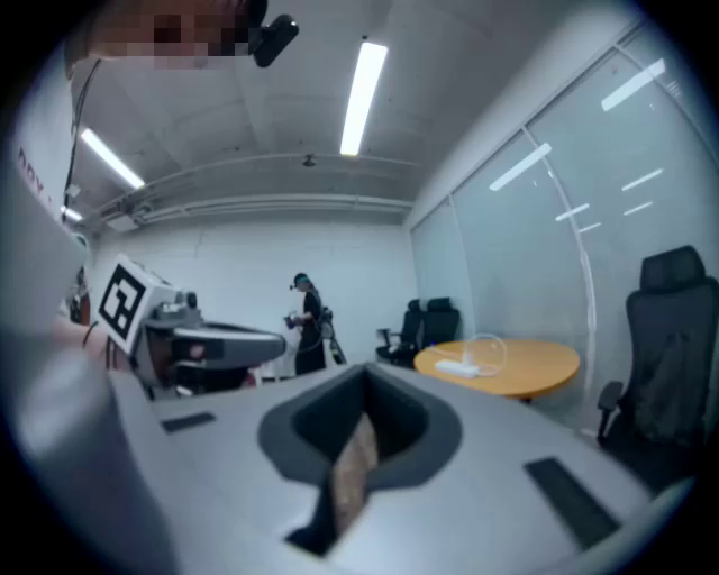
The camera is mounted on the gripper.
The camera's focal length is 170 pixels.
Operator: What's the z-distance of point column 489, row 320 from the camera? A rough figure will do. Say it as you would aloud.
Robot: five feet
Operator: distance from camera to point column 363, row 201? A rough figure will do. Say it as you would aloud.
Robot: eight feet
Operator: If you stretched a string from point column 293, row 253 straight to the strip at column 456, row 364, how long would it be? A rough figure will do. Say it as you would aloud.
Robot: nine feet
